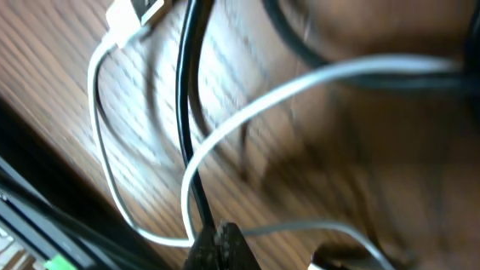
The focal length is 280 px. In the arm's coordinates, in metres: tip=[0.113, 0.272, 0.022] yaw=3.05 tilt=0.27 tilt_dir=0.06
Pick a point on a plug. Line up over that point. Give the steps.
Plug: pixel (133, 15)
Spot straight below the gripper: (234, 191)
Gap right in the image ≈ -0.040 m
Gap up in the image ≈ 0.074 m
Image right, in the arm's axes = (cos(yaw), sin(yaw)) = (cos(3.05), sin(3.05)) = (-0.996, 0.091)
Image up, in the arm's axes = (-sin(yaw), cos(yaw)) = (-0.091, -0.996)
Move = gap right × image right + gap up × image up = -0.040 × (-0.996, 0.091) + 0.074 × (-0.091, -0.996) = (0.033, -0.077) m
Goal = tip + move = (0.113, 0.272) + (0.033, -0.077) = (0.146, 0.195) m
Length of the move = √(0.033² + (-0.077)²) = 0.084 m
Lined up already (within 0.02 m)? 0.084 ≥ 0.02, so no
